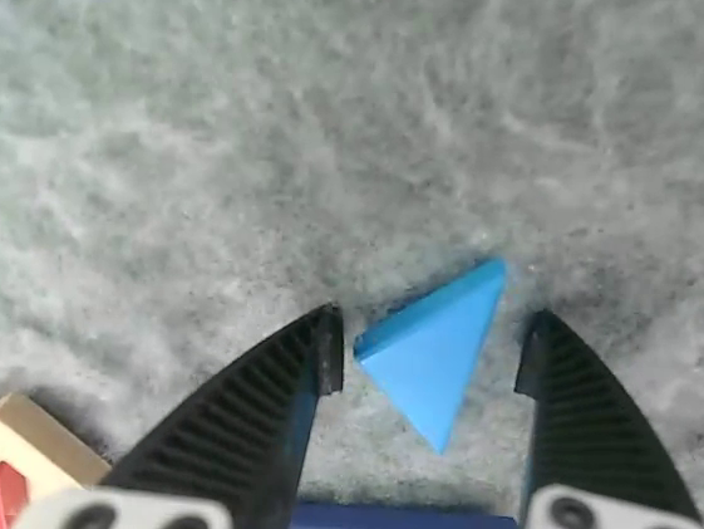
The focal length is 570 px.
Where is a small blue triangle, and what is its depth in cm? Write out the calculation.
Position in the image: (434, 348)
Edge pixels: (379, 321), (477, 359)
Apparent span = √((477 - 379)² + (359 - 321)²) = 105 px
True span ≈ 2.1 cm
Distance from the camera = focal length × true span / apparent span = 570 × 2.1 / 105 = 11.4 cm
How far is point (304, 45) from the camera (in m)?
0.096
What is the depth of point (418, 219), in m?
0.109
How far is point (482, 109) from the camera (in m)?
0.099
